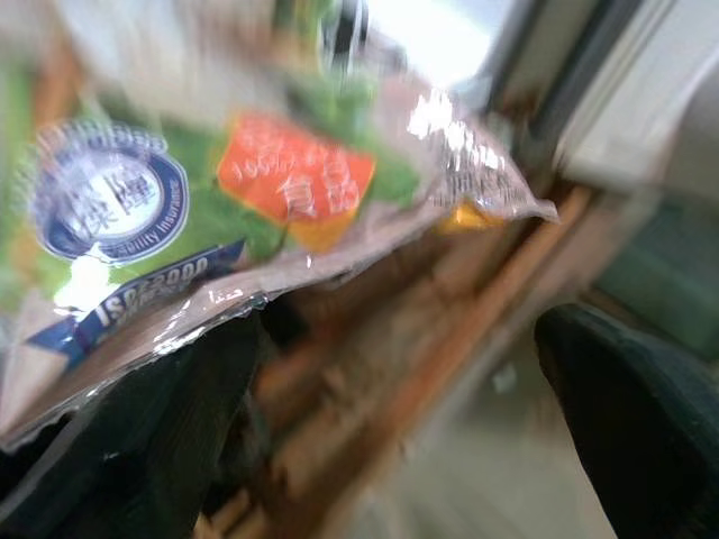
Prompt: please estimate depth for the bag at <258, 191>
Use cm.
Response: 9 cm

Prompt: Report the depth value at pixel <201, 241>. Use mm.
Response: 79 mm

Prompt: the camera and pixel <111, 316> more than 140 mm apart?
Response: no

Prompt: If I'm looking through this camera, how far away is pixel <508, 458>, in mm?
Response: 845 mm

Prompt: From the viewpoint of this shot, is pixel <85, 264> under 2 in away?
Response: no

